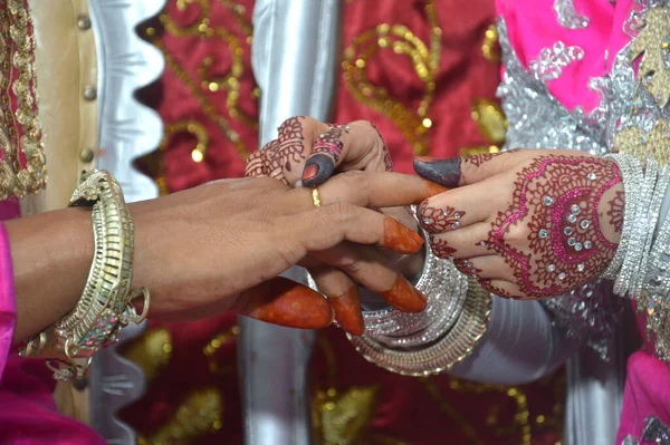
camera-to-beaded bracelet at 99,286 distance: 47.7 cm.
est. distance the beaded bracelet at 99,286 to the silver bangle at 439,348: 20.2 cm.
3D distance between point 562,25 and point 229,13: 17.9 cm.
point 562,25 camera depth: 62.0 cm.
viewer distance to the silver bangle at 439,348: 60.9 cm.
